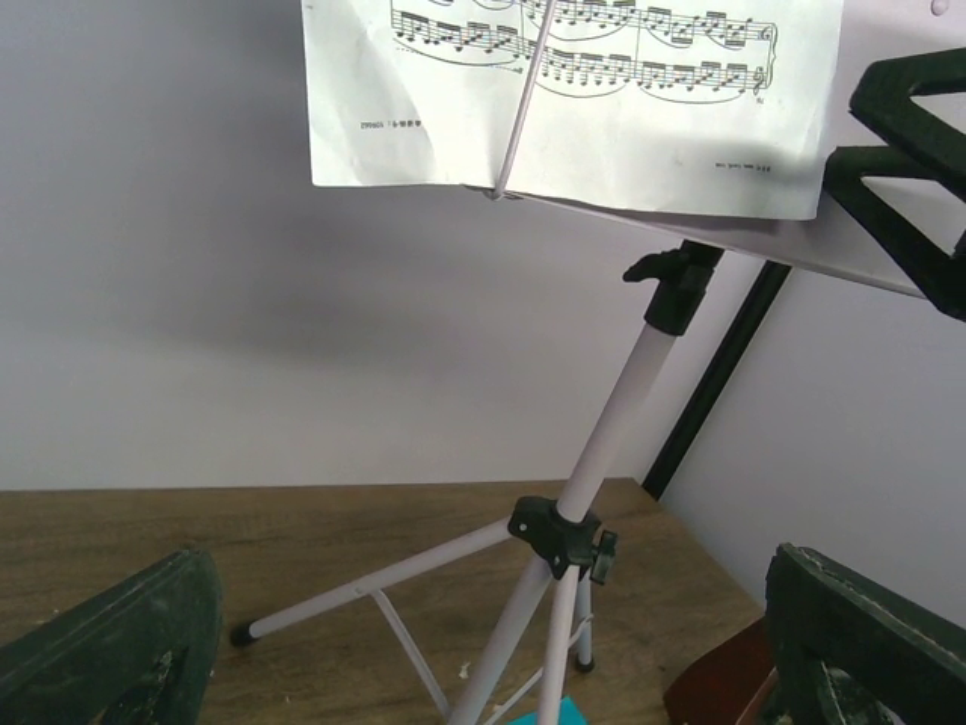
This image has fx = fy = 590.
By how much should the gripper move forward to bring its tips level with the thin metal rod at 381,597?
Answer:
Looks like 271 mm.
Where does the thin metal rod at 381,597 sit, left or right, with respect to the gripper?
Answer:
Going by the photo, left.
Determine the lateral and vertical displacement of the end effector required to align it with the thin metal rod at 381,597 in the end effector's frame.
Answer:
It's 85 mm to the left and 286 mm down.
